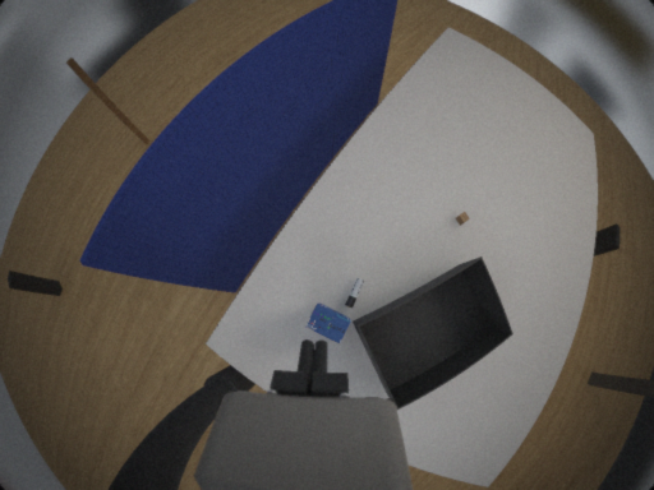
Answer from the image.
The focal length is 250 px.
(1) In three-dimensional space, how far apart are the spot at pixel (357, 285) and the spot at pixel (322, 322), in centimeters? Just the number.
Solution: 15
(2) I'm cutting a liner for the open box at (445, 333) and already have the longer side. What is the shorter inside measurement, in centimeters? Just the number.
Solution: 18
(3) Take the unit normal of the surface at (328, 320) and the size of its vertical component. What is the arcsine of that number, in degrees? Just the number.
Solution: 90
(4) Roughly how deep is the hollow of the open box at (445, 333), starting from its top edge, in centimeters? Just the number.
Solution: 10
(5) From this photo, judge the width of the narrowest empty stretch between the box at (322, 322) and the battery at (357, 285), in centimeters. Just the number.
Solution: 2
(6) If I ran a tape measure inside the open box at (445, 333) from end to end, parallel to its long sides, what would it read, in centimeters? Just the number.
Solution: 28
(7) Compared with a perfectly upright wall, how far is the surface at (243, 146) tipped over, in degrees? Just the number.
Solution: 0
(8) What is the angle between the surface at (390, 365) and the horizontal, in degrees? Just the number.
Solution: 0
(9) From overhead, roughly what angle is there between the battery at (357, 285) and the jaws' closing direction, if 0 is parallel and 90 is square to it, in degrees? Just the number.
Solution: 66
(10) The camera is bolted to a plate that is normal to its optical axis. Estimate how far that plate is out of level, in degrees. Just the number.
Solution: 13
